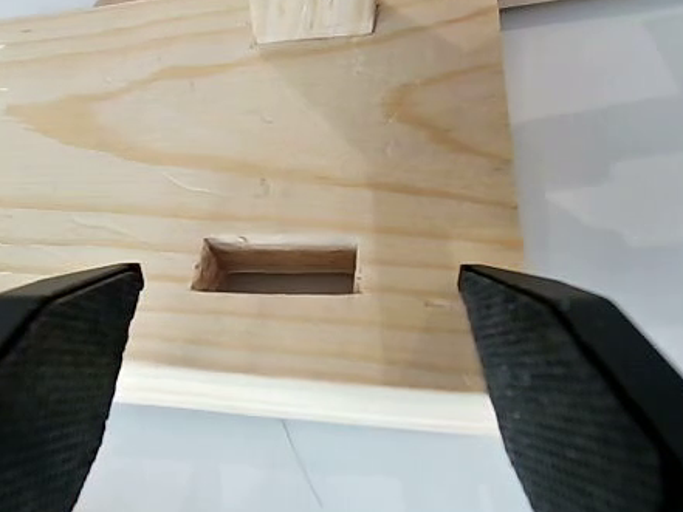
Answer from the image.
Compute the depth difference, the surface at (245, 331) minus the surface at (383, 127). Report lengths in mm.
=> -26 millimeters.
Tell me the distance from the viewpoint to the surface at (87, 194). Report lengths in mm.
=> 133 millimeters.
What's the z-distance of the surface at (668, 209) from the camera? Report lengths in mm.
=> 134 millimeters.
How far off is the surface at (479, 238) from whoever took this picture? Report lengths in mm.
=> 112 millimeters.
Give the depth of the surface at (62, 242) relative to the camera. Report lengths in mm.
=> 124 millimeters.
